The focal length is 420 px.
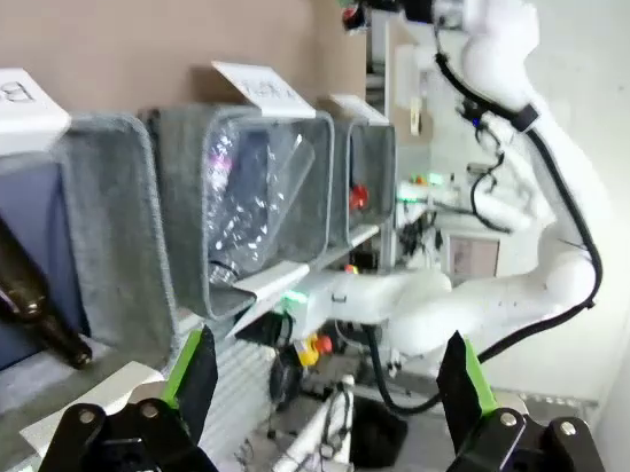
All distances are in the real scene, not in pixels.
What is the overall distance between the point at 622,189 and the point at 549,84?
40.36 inches

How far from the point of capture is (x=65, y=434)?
0.261ft

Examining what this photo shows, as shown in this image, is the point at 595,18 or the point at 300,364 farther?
the point at 595,18

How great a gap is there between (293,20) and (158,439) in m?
0.702

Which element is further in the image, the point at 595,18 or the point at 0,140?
the point at 595,18

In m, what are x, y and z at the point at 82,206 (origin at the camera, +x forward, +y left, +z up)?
(0.335, 0.210, 0.027)

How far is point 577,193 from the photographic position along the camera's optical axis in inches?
21.68

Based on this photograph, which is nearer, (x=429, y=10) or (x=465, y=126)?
(x=429, y=10)

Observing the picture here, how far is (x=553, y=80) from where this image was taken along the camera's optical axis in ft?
8.996

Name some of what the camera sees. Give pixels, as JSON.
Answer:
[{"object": "red can", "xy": [358, 197]}]

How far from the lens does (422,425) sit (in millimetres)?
3038

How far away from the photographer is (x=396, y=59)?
1753mm

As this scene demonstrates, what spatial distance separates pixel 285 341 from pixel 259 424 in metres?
0.287

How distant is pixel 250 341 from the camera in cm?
85.5

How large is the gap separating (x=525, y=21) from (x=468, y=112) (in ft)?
4.773

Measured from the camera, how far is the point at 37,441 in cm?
21.8

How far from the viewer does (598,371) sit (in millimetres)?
3071

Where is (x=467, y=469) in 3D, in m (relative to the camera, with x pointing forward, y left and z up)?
(0.076, -0.034, -0.050)
